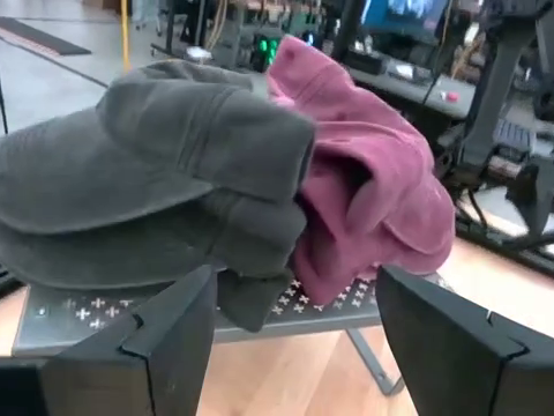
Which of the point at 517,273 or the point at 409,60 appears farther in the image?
the point at 409,60

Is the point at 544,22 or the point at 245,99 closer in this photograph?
the point at 245,99

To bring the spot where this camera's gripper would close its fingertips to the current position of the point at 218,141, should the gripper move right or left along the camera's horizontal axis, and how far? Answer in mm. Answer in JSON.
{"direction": "left", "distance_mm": 34}

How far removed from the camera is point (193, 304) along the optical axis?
7.9cm

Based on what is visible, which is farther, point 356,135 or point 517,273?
point 517,273

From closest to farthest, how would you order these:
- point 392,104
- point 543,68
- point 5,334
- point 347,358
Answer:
point 5,334 < point 347,358 < point 543,68 < point 392,104

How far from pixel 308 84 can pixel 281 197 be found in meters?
0.122

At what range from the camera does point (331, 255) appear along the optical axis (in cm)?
23.9

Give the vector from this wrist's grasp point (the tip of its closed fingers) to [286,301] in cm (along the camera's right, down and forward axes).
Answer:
(0.1, 4.5, 15.3)

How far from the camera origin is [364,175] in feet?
0.794

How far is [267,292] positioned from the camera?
0.224m

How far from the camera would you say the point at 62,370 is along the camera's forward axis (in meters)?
0.037

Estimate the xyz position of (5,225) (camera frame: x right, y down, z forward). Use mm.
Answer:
(-153, 10, 201)

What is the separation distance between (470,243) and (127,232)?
0.662 m

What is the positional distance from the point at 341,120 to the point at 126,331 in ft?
0.739

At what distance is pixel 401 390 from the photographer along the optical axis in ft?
1.258

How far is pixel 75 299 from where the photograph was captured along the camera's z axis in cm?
21.8

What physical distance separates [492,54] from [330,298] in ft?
1.870

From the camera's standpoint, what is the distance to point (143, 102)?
199 mm

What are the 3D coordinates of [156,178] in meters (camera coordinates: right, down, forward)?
(-0.064, -0.015, 0.195)

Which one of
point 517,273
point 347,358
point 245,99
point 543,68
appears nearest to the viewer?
point 245,99

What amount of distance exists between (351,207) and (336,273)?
0.151 ft

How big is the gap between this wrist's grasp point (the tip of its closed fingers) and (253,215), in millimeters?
86

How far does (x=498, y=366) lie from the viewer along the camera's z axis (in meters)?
0.060

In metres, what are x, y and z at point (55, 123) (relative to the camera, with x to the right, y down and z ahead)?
(-0.138, -0.053, 0.226)

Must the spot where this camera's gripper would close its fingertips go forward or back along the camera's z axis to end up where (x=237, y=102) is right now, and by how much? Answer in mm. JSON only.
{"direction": "forward", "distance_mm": 73}

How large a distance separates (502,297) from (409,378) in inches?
23.07
